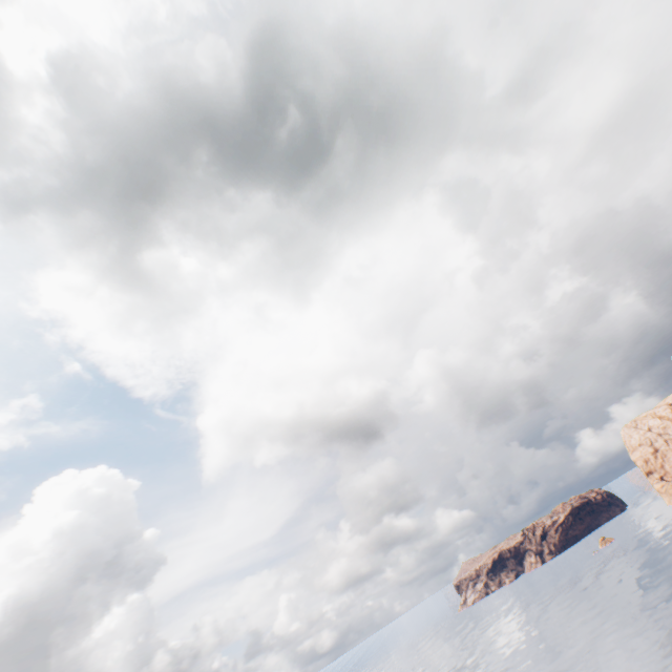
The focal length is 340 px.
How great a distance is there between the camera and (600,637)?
62219mm

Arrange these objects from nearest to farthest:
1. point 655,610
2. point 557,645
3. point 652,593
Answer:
point 655,610, point 652,593, point 557,645

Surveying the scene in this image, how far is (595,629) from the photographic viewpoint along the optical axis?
66375 millimetres

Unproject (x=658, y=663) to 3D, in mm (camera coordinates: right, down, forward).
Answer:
(44263, 44839, 46062)

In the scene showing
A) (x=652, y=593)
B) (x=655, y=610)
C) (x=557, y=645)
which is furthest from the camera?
(x=557, y=645)

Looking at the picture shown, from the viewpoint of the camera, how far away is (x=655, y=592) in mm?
65500

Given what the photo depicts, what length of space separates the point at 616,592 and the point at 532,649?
76.2ft

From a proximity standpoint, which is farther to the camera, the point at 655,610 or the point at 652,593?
the point at 652,593

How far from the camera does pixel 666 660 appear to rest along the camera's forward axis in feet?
149

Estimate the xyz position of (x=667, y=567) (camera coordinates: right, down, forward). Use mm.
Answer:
(72158, 50431, 73188)

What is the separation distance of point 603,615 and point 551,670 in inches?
718

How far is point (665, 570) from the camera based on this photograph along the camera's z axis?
72312 mm

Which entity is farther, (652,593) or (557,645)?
(557,645)

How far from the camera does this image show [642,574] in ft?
255

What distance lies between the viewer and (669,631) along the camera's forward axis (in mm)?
51250

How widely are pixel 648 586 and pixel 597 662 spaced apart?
2656 centimetres

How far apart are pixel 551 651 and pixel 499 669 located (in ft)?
49.8

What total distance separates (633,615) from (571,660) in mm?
14467

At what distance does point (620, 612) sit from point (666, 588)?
9791 mm

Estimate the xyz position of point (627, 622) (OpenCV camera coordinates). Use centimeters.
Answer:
(5344, 5248, 6162)

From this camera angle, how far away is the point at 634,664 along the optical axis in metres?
49.1

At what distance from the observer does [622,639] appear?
57.1 meters
